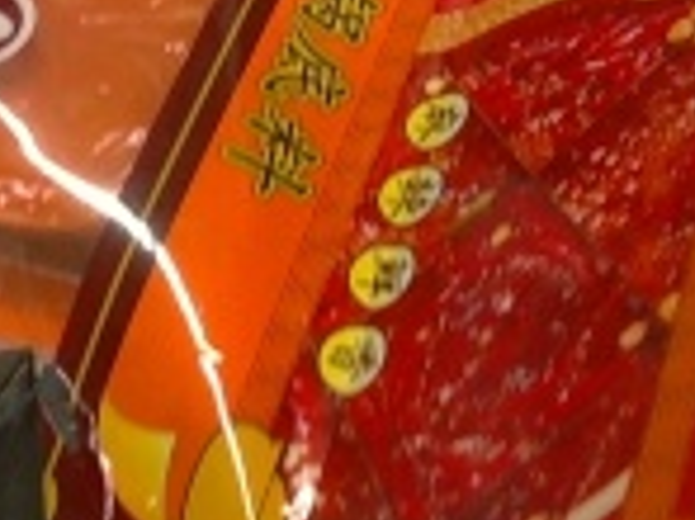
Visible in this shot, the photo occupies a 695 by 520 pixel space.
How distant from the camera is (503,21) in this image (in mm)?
134

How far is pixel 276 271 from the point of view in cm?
12.2

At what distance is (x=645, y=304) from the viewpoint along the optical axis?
0.340 ft

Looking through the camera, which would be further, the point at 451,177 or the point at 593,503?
the point at 451,177

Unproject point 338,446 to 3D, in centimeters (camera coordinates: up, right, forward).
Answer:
(-2.1, -0.1, 11.2)

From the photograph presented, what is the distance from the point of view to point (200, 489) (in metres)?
0.110

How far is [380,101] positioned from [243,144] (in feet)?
0.062

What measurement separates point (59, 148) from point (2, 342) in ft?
0.087

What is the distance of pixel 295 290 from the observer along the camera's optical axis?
0.396 ft

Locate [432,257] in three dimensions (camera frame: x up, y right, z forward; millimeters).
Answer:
(0, 9, 121)

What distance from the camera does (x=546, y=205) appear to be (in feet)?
0.380

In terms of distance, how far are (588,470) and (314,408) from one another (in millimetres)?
31

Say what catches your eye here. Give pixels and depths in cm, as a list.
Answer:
- orange-red packet (484,243): 11.8 cm

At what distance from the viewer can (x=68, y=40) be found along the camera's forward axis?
0.134 metres

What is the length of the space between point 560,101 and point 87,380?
63mm

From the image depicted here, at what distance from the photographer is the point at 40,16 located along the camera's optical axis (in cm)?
13.6
